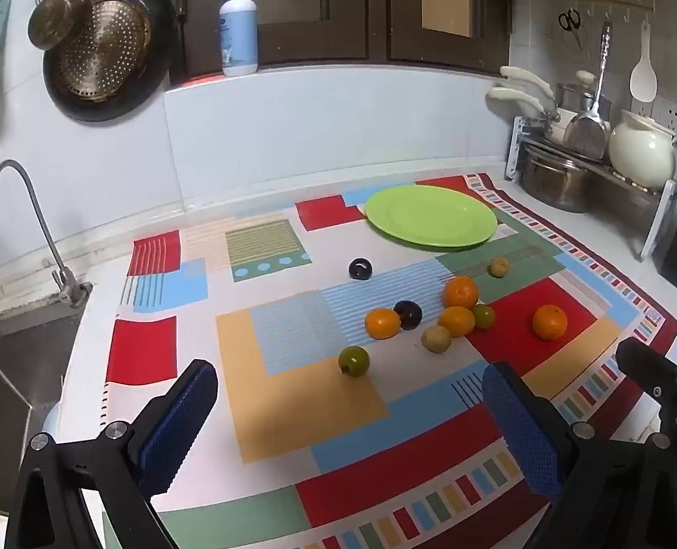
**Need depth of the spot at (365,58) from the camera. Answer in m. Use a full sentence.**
The distance between the lens and the spot at (365,58) is 0.515 metres.

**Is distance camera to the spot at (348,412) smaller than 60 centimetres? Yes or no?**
yes

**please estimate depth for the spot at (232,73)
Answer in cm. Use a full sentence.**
From the lens, the spot at (232,73) is about 41.2 centimetres away.

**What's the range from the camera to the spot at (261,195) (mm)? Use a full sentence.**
The camera sees the spot at (261,195) at a depth of 523 millimetres.

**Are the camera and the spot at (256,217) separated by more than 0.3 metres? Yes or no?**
yes

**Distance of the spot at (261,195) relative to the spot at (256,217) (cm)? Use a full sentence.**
In the real scene, the spot at (256,217) and the spot at (261,195) are separated by 4.1 centimetres, point to point.

